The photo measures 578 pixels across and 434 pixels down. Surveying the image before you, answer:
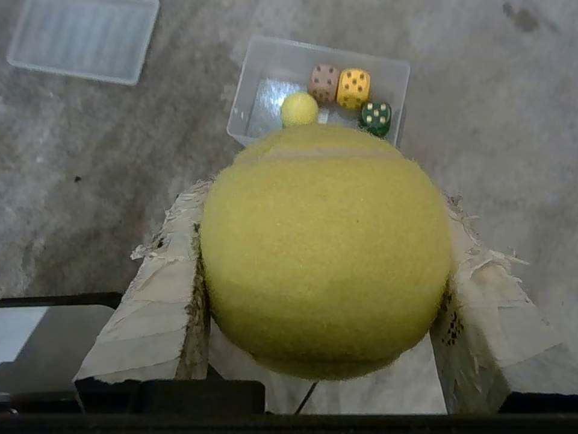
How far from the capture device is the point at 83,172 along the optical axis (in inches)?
27.50

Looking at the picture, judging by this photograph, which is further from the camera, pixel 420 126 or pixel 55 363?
pixel 420 126

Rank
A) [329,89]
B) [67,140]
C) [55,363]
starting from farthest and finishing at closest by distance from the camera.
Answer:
1. [67,140]
2. [329,89]
3. [55,363]

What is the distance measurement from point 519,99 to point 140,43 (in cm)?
70.0

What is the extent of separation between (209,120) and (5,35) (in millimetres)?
464

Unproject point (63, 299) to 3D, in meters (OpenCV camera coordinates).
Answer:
(-0.251, 0.092, 0.421)

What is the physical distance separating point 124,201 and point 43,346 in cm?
32.9

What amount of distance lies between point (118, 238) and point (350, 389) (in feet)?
1.538

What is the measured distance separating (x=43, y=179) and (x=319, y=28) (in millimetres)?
583

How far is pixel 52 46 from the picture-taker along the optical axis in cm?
74.2

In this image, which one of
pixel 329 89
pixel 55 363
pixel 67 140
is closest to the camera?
pixel 55 363

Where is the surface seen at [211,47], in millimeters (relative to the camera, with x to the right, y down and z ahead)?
(-147, -319, 723)

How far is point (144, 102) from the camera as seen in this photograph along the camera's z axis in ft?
2.340

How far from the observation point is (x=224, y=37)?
0.725 m

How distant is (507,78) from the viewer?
0.684 m

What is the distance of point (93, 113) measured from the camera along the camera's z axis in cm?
71.5

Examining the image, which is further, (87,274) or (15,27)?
(15,27)

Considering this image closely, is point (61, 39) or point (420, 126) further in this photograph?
point (61, 39)

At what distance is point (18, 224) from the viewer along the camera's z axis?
0.691 meters

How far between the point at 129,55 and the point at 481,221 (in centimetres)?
70.6

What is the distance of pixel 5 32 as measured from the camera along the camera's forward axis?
0.755 m

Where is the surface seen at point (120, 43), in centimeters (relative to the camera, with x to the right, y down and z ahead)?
(-32.6, -33.5, 73.5)

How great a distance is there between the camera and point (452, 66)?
69.1cm
